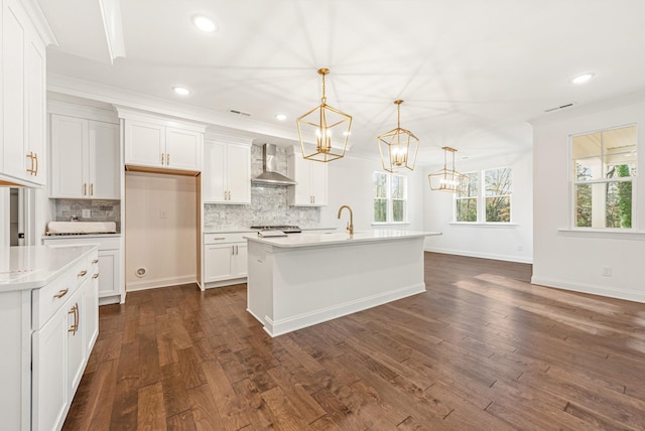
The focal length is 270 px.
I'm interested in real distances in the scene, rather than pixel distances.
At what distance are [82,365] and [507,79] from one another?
4776mm

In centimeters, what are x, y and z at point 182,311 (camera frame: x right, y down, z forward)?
(-169, 117, 330)

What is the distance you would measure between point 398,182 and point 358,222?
212cm

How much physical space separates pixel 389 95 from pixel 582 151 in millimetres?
3169

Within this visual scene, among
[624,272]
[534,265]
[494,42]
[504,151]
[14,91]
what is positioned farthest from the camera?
[504,151]

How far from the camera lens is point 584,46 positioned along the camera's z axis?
8.39 feet

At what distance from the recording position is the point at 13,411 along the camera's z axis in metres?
1.09

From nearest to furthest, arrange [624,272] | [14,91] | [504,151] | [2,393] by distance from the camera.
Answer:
[2,393]
[14,91]
[624,272]
[504,151]

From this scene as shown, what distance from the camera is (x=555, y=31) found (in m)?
2.35

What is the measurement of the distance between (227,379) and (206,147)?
3592 mm

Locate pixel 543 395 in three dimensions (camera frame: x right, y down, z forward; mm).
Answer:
(1434, 1166, 1765)

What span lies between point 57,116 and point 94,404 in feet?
11.5

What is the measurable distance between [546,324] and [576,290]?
6.14ft

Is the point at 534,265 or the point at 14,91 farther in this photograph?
the point at 534,265

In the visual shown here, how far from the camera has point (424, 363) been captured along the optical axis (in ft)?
7.05

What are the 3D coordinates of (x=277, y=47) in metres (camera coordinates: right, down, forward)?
(-0.42, -1.58, 2.56)

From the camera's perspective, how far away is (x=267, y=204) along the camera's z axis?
540 centimetres

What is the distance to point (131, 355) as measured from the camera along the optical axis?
89.0 inches

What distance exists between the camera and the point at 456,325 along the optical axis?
2.85 metres

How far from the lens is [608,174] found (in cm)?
391

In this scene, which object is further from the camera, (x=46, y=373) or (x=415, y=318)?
(x=415, y=318)

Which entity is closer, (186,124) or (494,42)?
(494,42)

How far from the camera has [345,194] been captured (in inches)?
267
